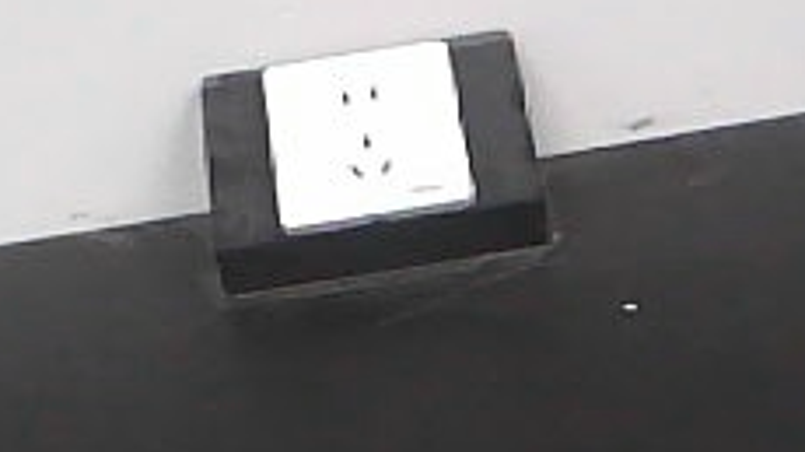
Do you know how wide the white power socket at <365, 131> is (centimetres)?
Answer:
Around 8.5 cm.
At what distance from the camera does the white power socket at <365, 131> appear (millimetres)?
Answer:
Around 763 mm.
